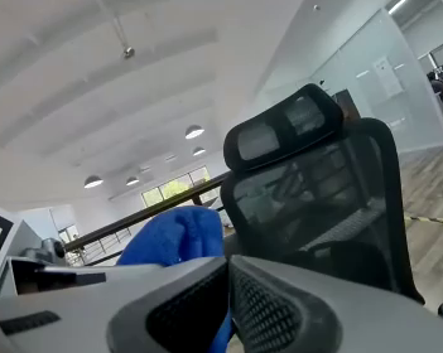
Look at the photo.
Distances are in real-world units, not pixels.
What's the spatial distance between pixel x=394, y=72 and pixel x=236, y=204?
Approx. 359 cm.
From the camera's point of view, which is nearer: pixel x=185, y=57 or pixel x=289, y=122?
Pixel x=289, y=122.
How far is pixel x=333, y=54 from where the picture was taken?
Approx. 311 cm.
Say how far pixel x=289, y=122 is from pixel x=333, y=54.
Approx. 408 cm.
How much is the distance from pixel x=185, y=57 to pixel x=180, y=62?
Approx. 16 cm.
